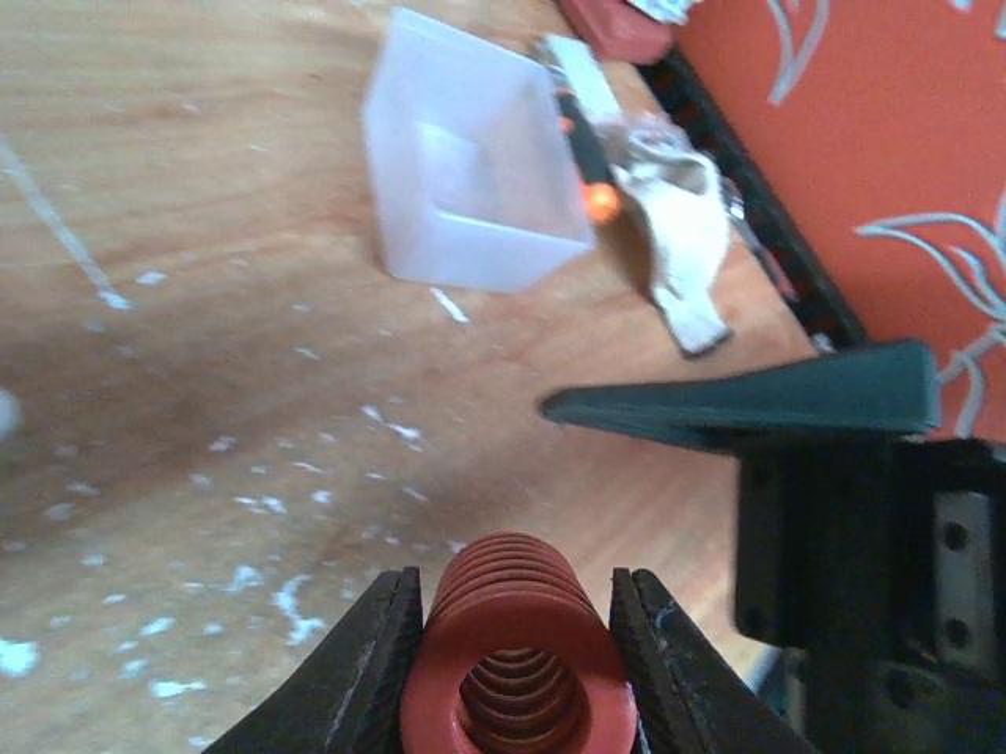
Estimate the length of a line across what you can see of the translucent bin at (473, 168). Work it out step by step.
Physical span ≈ 12.0 cm
Edge pixels: (370, 163), (562, 132)
Span in pixels = √((562 − 370)² + (163 − 132)²) = 194 px
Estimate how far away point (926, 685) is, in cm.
11.7
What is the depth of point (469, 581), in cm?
9.4
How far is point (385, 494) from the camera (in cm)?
30.2
